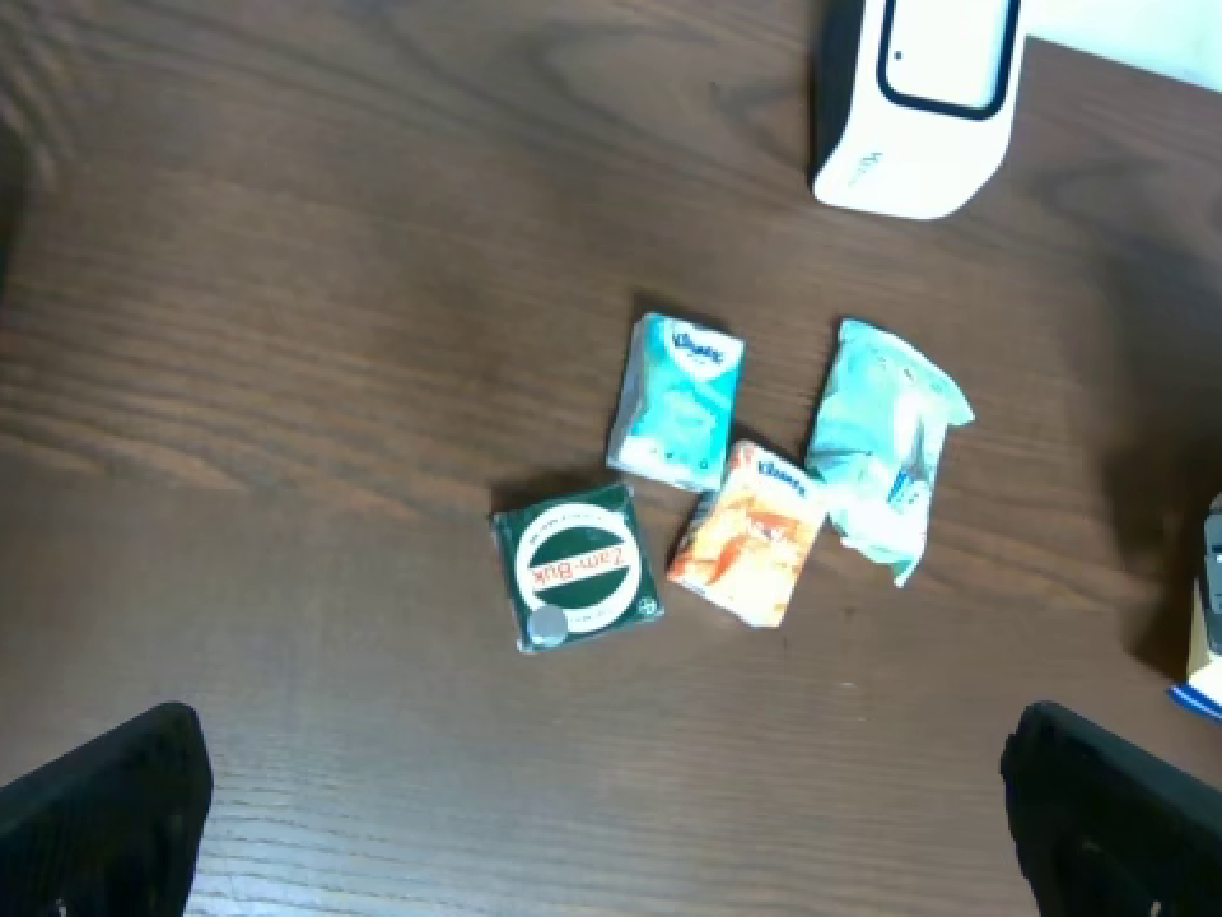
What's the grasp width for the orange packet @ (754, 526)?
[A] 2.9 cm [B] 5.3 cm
B
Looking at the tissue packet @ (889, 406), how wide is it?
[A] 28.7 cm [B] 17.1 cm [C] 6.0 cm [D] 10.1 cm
C
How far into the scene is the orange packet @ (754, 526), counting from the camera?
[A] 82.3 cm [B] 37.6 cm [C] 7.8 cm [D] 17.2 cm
B
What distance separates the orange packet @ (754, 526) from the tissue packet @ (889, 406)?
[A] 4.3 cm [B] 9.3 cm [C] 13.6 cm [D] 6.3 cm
B
